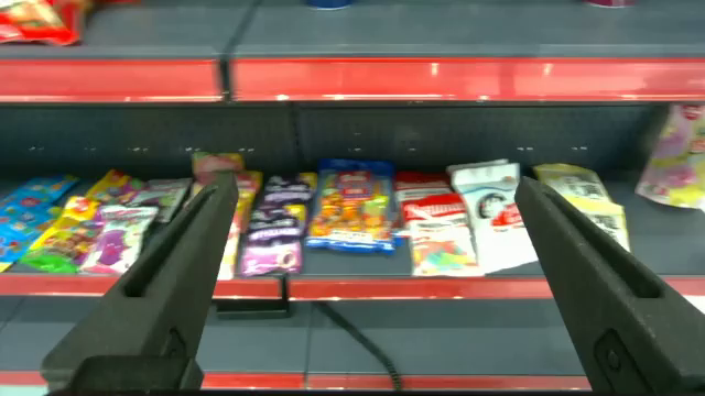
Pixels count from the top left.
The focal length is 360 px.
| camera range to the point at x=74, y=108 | 74.6 centimeters |
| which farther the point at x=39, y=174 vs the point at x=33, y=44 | the point at x=39, y=174 |
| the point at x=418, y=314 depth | 101.4 centimeters |
